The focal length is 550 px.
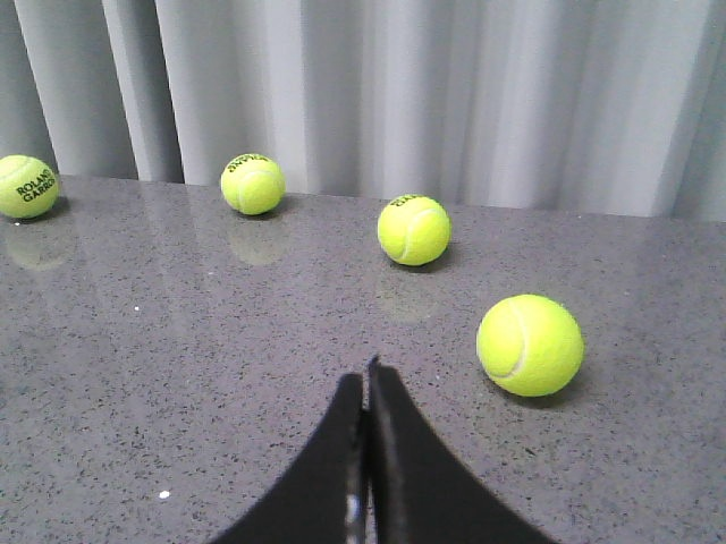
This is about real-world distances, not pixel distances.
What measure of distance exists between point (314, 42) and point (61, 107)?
0.332 m

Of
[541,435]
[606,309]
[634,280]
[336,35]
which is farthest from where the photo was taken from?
[336,35]

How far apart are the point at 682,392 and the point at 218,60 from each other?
567mm

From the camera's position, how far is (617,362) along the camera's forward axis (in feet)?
1.323

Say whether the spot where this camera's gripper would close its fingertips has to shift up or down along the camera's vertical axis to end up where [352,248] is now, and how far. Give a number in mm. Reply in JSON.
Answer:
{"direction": "up", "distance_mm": 43}

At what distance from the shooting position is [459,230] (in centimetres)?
59.8

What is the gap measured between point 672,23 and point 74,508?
616mm

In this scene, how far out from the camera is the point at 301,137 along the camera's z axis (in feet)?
2.137

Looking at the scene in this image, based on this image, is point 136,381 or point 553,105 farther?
point 553,105

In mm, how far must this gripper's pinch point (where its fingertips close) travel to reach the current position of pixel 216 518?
220

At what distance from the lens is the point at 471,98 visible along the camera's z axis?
61.2 centimetres

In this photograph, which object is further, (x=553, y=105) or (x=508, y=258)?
(x=553, y=105)

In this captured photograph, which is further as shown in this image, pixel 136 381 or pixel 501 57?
pixel 501 57

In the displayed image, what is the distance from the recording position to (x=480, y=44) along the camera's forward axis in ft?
1.910

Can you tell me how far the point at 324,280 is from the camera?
505 millimetres

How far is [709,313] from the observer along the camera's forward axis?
18.05 inches

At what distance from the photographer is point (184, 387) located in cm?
38.1

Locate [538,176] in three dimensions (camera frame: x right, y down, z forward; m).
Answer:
(0.193, -0.095, 0.631)

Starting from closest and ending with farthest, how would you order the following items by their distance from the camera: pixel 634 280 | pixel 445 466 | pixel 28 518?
1. pixel 445 466
2. pixel 28 518
3. pixel 634 280

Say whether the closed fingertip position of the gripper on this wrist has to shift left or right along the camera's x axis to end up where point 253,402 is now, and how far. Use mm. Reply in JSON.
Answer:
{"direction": "left", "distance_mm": 76}

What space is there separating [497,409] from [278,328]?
17.9cm

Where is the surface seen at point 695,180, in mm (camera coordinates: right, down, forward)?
(364, -88, 622)

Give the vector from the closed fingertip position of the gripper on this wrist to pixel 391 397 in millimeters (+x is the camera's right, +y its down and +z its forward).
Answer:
(4, -7, -17)

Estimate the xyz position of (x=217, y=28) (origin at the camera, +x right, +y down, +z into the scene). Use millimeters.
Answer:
(-169, -261, 630)

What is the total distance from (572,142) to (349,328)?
35.3 centimetres

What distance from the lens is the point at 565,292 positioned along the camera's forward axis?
48.6 cm

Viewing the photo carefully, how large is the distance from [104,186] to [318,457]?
0.722 metres
